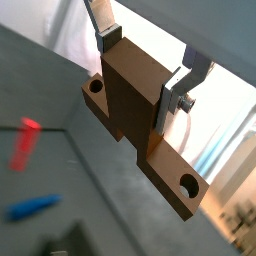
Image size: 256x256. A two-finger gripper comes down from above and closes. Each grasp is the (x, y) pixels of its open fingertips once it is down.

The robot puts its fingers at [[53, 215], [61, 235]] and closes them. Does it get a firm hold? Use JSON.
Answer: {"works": false, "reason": "misses"}

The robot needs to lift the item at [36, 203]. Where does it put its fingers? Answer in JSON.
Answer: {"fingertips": [[32, 196], [40, 222]]}

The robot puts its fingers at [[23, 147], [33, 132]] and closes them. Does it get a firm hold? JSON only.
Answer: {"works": true}

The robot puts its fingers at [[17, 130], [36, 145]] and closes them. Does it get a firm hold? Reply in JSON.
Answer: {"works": true}

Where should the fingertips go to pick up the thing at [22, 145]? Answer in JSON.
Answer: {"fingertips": [[16, 136], [36, 139]]}

